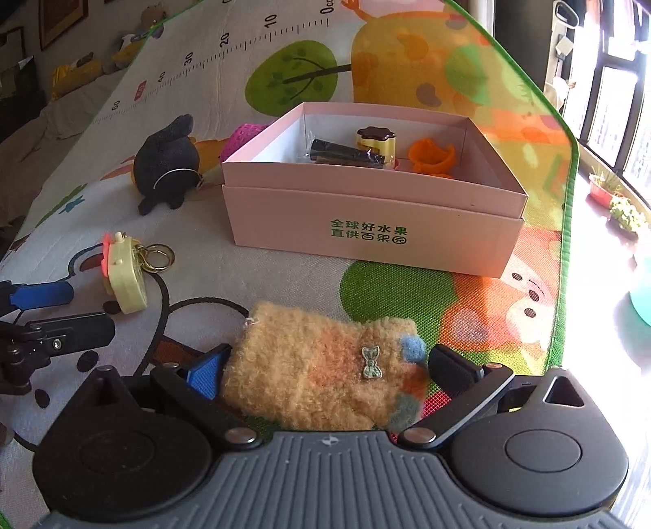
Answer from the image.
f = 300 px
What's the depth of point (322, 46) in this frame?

36.5 centimetres

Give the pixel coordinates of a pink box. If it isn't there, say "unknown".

(366, 227)

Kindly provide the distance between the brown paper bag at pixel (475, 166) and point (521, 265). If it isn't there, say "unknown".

unknown

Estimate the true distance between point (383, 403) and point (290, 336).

5.1 centimetres

